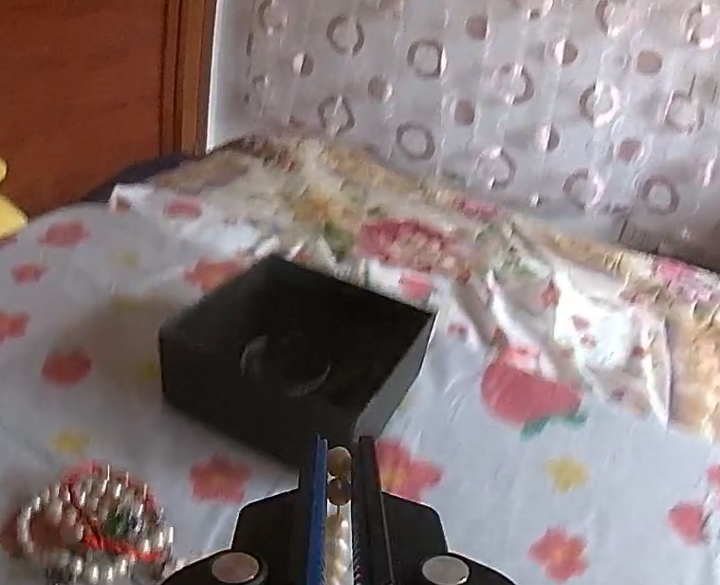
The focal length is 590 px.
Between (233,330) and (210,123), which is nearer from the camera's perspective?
(233,330)

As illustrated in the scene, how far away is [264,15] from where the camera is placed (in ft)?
7.00

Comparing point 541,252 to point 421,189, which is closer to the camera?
point 541,252

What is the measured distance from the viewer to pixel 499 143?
2044 millimetres

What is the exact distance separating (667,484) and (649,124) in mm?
1812

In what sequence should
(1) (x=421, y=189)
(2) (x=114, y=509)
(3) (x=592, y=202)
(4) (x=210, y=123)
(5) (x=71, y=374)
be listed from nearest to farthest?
(2) (x=114, y=509)
(5) (x=71, y=374)
(1) (x=421, y=189)
(3) (x=592, y=202)
(4) (x=210, y=123)

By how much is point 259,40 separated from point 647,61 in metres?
1.48

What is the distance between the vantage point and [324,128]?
7.421ft

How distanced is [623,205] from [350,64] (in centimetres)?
114.3

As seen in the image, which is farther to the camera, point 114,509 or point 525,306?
point 525,306

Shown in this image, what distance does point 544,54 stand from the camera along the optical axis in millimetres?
1840

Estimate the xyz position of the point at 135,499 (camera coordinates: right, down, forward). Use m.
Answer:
(-0.112, 0.104, 0.266)

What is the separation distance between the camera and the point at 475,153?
82.45 inches

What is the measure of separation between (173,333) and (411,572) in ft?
0.91

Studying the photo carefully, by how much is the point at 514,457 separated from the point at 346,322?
0.15 metres

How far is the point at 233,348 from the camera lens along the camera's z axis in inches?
15.31

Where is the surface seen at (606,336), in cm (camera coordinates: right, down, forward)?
(46.0, 7.9, 102.1)

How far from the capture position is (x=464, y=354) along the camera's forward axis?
1.448 feet

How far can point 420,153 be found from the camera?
2.17 m

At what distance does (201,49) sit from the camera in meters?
2.19

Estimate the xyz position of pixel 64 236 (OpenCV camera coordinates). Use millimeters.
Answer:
(-286, -56, 515)

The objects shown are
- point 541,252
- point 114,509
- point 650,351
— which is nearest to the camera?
point 114,509

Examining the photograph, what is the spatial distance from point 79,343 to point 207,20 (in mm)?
2149
